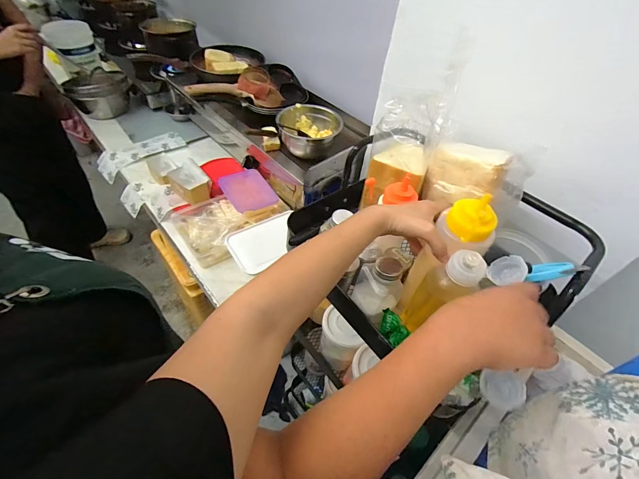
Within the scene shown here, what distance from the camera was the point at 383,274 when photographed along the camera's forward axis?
47.1 centimetres

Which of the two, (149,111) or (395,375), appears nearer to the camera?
(395,375)

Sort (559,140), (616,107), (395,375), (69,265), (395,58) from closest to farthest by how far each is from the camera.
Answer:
1. (395,375)
2. (69,265)
3. (616,107)
4. (559,140)
5. (395,58)

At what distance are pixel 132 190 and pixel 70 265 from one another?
2.399 feet

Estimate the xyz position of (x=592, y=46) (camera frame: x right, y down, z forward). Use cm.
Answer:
(45.2, -31.9, 53.7)

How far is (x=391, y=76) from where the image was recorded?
72.5cm

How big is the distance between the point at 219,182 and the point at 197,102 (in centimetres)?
33.1

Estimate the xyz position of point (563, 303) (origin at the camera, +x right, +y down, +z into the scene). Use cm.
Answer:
(31.6, 8.3, 42.0)

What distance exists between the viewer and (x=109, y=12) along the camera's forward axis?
1488 mm

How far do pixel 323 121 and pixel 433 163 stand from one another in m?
0.47

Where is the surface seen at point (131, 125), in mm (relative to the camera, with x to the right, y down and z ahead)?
(-674, -408, 1161)

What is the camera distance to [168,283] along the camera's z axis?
1475mm

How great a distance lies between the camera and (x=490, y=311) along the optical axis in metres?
0.29

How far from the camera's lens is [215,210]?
89.2 cm

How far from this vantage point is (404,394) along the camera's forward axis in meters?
0.28

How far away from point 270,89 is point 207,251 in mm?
554

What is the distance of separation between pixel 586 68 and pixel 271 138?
0.68m

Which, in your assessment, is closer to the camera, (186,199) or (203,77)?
(186,199)

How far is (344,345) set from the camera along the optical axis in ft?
2.15

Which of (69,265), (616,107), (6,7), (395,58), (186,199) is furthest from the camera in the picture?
(6,7)

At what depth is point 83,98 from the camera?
1.08 meters

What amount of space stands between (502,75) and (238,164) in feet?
2.33

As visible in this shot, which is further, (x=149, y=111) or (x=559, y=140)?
(x=149, y=111)
